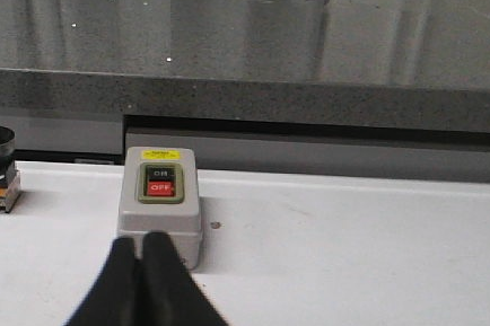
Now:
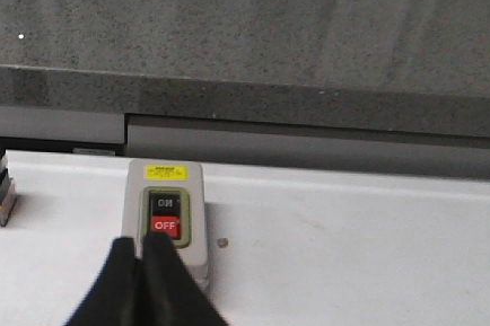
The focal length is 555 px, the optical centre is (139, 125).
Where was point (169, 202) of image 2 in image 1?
[164, 173]
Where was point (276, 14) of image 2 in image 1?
[258, 43]
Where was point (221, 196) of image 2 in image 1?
[214, 192]
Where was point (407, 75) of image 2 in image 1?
[377, 77]
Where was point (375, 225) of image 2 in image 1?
[362, 212]
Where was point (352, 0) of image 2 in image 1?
[327, 35]
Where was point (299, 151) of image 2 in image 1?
[287, 155]
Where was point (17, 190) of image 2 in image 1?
[21, 186]
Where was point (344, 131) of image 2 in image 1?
[326, 132]
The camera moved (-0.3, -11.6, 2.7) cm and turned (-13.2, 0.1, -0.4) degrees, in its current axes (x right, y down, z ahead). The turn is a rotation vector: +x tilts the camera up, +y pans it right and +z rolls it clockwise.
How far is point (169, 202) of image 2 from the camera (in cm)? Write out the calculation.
Same point in image 1: (164, 173)
Lens distortion: small
Corrected for the turn = (164, 173) rotated by (13.2, -0.1, 0.4) degrees = (163, 45)
Parallax in y = 45 − 202 = -157 px
Pixels from centre = 45 − 125 = -80 px
Depth = (focal length × move down − pixels from centre × move ahead) ÷ parallax = (555 × (-11.6) − (-80) × 2.7) ÷ (-157) = (-6438 − (-216)) ÷ (-157) = -6222 ÷ (-157) = 39.6 cm
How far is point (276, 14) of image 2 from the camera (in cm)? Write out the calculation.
Same point in image 1: (258, 43)
Lens distortion: small
Corrected for the turn = (258, 43) rotated by (13.2, -0.1, 0.4) degrees = (266, -94)
Parallax in y = -94 − 14 = -108 px
Pixels from centre = -94 − 125 = -219 px
Depth = (focal length × move down − pixels from centre × move ahead) ÷ parallax = (555 × (-11.6) − (-219) × 2.7) ÷ (-108) = (-6438 − (-591.3)) ÷ (-108) = -5846.7 ÷ (-108) = 54.1 cm
